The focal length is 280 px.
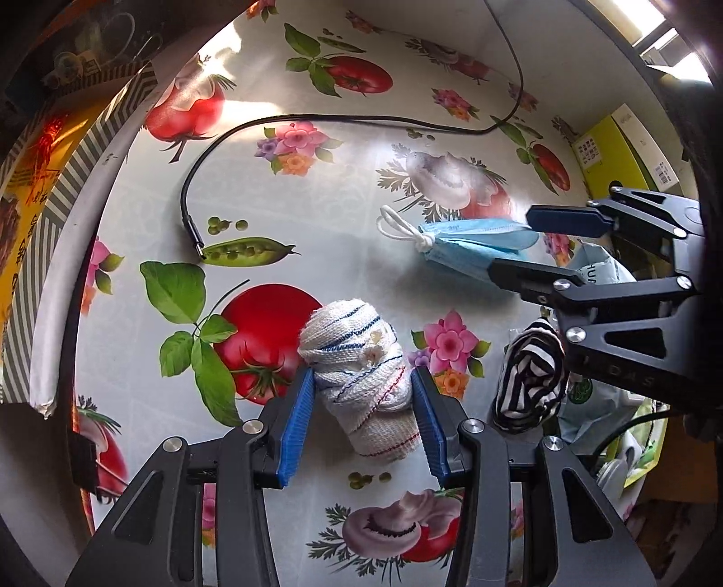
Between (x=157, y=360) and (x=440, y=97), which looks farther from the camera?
(x=440, y=97)

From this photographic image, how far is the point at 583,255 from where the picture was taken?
18.0cm

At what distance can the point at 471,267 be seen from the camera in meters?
0.160

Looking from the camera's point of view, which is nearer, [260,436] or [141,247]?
[260,436]

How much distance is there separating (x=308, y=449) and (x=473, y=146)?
273 mm

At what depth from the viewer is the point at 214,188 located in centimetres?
15.0

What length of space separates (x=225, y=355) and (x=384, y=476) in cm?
11.6

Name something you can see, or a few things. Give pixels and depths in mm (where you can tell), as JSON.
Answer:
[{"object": "rolled white cloth", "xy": [362, 375], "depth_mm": 112}, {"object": "black cable", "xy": [316, 117]}, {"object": "black-and-white striped sock", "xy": [529, 384], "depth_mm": 149}]

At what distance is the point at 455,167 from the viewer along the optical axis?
20.0 centimetres

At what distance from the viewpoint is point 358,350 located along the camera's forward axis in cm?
11.4

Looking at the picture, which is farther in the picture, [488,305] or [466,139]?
[466,139]

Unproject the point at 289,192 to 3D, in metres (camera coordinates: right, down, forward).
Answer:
(-0.044, -0.070, 0.162)

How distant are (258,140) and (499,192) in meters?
0.199

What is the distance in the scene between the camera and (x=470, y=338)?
0.172 meters

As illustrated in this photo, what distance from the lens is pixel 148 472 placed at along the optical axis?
0.050 meters

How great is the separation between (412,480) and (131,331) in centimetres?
19.4

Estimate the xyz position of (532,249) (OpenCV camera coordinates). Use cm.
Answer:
(14.8, -4.6, 20.2)

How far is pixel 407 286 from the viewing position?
0.168 metres
